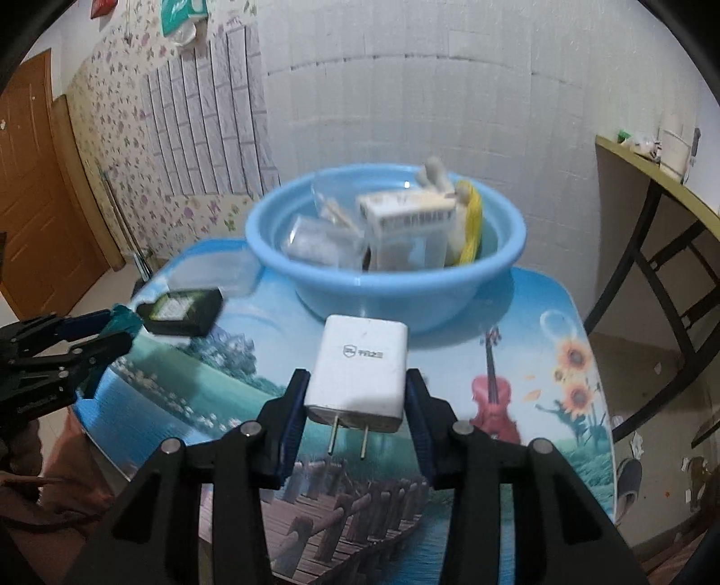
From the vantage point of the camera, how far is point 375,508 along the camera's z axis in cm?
13.8

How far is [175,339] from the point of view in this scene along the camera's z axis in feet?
0.824

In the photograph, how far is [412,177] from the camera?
321 millimetres

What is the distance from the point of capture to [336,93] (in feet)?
1.801

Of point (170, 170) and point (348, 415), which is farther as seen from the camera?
point (170, 170)

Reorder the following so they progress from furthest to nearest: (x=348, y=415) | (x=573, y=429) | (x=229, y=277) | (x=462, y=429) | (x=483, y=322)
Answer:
(x=229, y=277)
(x=483, y=322)
(x=573, y=429)
(x=348, y=415)
(x=462, y=429)

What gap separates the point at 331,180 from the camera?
319mm

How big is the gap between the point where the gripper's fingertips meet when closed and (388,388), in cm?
3.0

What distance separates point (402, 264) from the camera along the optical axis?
19.8 centimetres

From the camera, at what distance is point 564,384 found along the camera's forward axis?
0.612 ft

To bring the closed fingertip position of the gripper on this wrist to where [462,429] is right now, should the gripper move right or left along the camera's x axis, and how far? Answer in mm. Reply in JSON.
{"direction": "right", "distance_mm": 30}

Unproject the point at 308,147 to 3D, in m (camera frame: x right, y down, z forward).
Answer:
(-0.134, -0.437, 0.679)

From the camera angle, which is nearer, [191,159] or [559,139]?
[559,139]

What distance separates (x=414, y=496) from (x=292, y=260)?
170mm

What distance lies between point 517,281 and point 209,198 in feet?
3.477

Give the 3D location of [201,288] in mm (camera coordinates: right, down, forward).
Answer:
(-177, -17, 280)

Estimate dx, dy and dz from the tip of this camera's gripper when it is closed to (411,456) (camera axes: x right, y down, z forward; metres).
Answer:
(0.035, 0.066, 0.034)

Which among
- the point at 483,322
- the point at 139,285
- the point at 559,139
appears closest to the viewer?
the point at 483,322

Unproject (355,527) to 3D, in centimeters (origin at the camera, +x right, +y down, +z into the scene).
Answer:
(-0.1, 13.7, 12.9)

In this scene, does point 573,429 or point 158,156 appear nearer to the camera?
point 573,429

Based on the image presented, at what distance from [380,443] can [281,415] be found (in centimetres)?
11.4

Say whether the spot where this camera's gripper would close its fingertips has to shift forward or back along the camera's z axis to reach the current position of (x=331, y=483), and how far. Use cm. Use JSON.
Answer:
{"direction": "forward", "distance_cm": 2.3}

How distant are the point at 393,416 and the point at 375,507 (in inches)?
3.81

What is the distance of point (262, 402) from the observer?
0.198 m

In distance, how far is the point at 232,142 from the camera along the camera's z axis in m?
0.721

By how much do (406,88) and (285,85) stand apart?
32.4 centimetres

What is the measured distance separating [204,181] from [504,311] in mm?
1054
